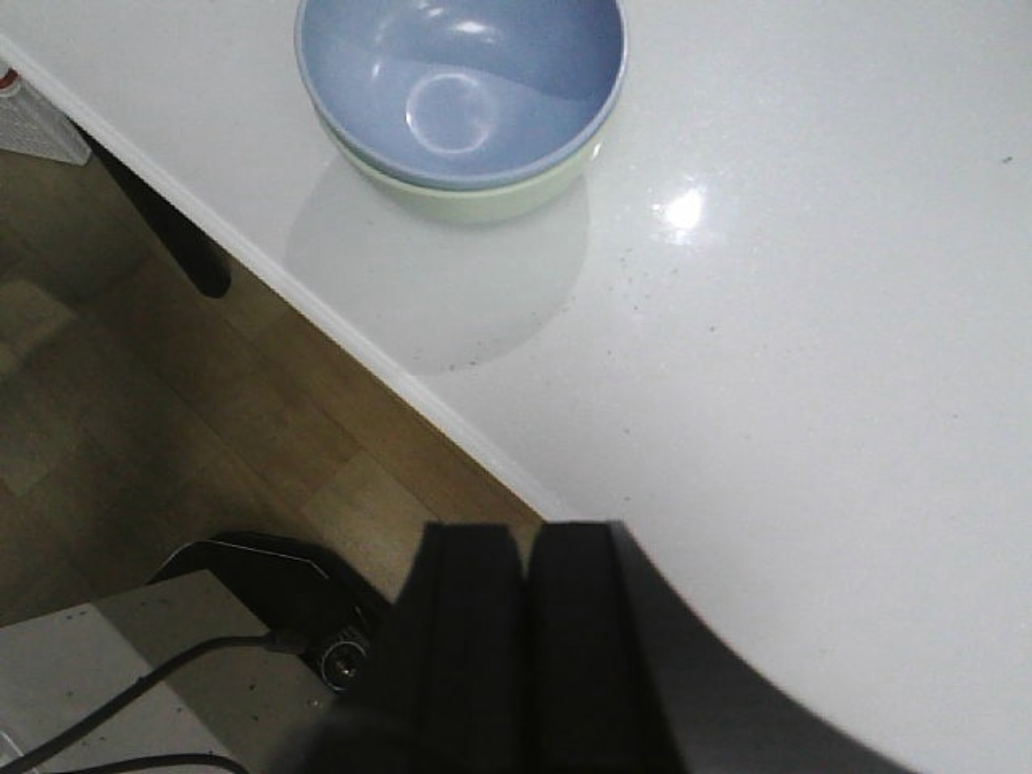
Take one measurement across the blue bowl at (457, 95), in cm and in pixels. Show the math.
Real span ~ 12.2 cm
Edges: (310, 95), (616, 95)
Span in pixels = 616 - 310 = 306 px
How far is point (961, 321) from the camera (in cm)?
35.2
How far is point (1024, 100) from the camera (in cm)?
39.5
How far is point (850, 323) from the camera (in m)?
0.353
